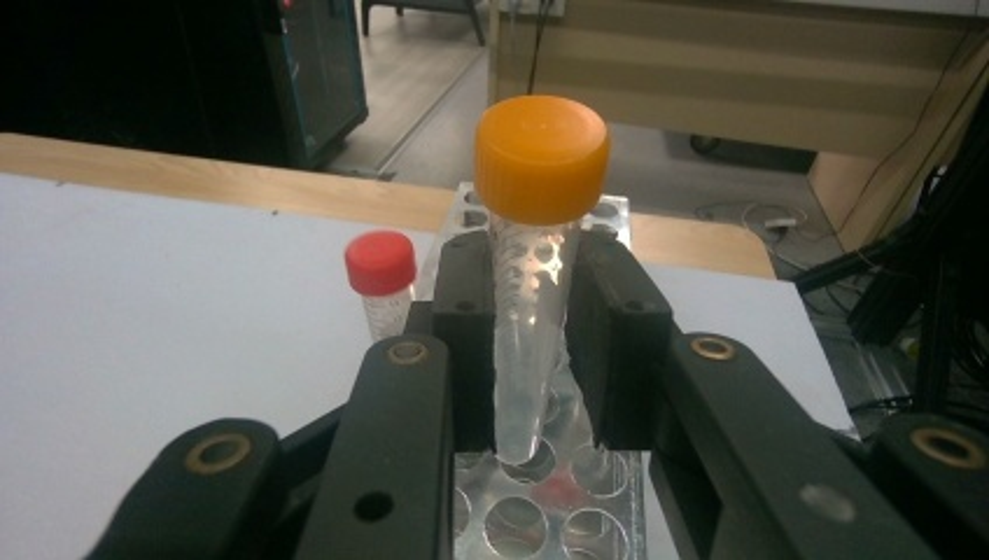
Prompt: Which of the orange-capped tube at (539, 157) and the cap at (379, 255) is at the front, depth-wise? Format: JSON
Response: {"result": "orange-capped tube"}

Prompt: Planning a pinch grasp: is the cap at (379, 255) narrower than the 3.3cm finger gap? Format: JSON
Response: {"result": true}

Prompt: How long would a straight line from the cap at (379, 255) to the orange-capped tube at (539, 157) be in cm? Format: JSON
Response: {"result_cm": 9.5}

